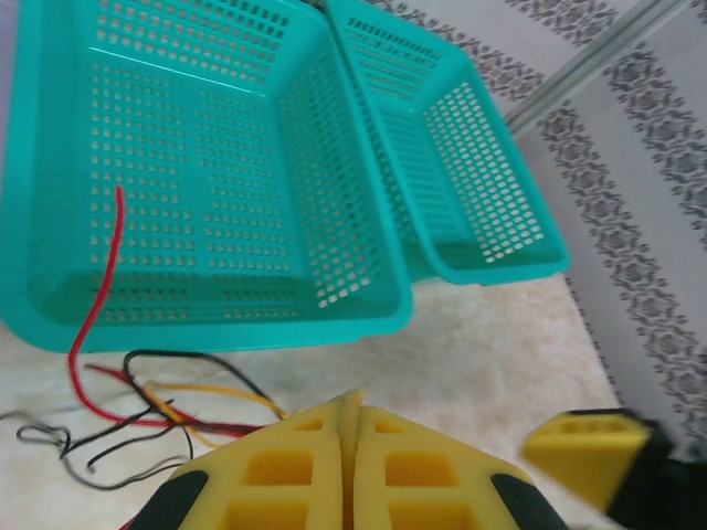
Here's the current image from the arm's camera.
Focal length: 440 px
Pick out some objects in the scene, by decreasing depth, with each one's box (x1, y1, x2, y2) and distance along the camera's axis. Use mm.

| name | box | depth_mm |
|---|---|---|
| teal plastic basket | [325, 0, 569, 285] | 606 |
| teal plastic basket | [0, 0, 412, 351] | 452 |
| red wire | [84, 363, 261, 438] | 331 |
| black wire | [123, 350, 273, 434] | 311 |
| black wire | [0, 407, 194, 491] | 271 |

